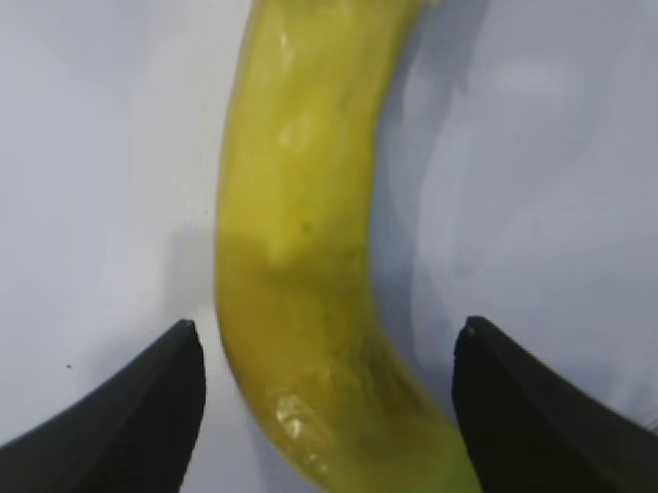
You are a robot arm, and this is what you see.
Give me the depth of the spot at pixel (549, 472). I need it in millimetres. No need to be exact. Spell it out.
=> seventy-four millimetres
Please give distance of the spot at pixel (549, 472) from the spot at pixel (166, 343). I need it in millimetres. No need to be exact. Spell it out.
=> seventy-two millimetres
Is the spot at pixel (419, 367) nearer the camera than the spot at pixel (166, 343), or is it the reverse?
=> the spot at pixel (166, 343)
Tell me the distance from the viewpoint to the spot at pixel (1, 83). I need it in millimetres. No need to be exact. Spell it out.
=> one hundred thirty-three millimetres
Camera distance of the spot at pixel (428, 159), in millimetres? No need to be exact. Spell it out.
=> one hundred thirty-nine millimetres
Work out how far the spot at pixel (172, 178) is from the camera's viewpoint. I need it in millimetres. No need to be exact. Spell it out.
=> one hundred thirty-seven millimetres
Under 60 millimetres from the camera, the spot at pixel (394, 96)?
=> nope
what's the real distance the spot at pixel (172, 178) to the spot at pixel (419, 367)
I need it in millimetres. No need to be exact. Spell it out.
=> eighty-seven millimetres
